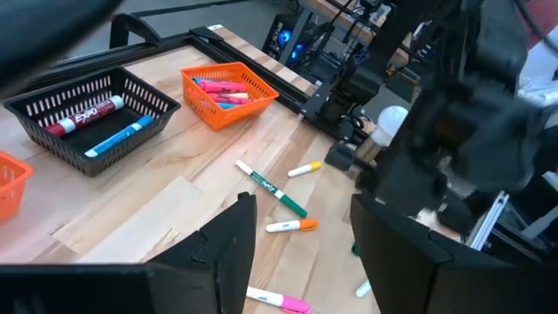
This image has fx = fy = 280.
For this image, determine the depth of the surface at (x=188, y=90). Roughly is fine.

Approximately 47 centimetres.

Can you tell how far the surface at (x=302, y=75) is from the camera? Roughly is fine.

Approximately 237 centimetres.

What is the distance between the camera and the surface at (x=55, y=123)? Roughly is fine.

Approximately 34 centimetres.

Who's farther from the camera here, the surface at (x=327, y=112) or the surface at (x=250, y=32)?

The surface at (x=250, y=32).

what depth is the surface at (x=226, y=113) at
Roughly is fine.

Approximately 45 centimetres.

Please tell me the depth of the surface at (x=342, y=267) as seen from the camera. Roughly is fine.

Approximately 40 centimetres.

